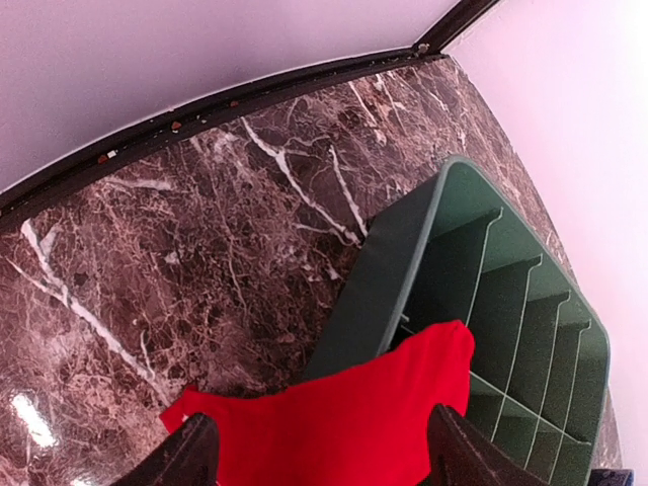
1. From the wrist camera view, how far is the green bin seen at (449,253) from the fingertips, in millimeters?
Close to 181 mm.
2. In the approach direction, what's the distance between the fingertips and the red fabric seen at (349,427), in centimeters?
2.0 cm or so.
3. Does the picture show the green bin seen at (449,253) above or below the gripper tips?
In the picture, the green bin seen at (449,253) is above the gripper tips.
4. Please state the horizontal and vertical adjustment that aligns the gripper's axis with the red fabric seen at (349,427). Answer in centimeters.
Shift 1.1 cm to the right and 2.9 cm down.
